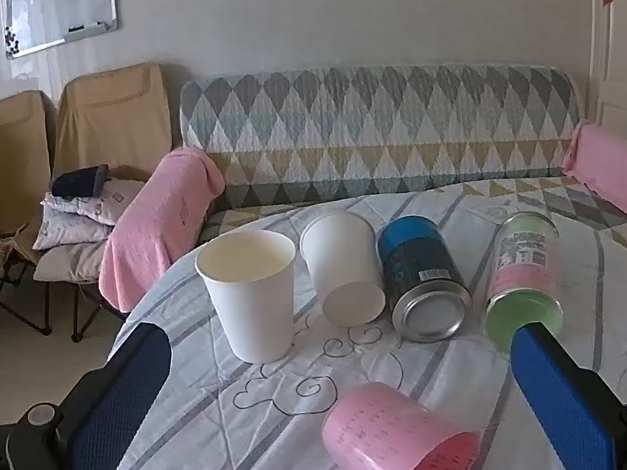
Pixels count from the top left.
If one person said the pink cup at pixel [397, 450] is left of the white paper cup at pixel [252, 333] and another said the white paper cup at pixel [252, 333] is left of the pink cup at pixel [397, 450], which claim would be wrong, the first claim or the second claim?

the first claim

Which edge of the image, right or left, should be trimmed inward to remove the pink cup at pixel [397, 450] while keeping the white paper cup at pixel [252, 333]?

right

Which of the pink cup at pixel [397, 450] or the white paper cup at pixel [252, 333] survives longer if the picture is cropped downward from its top?

the pink cup

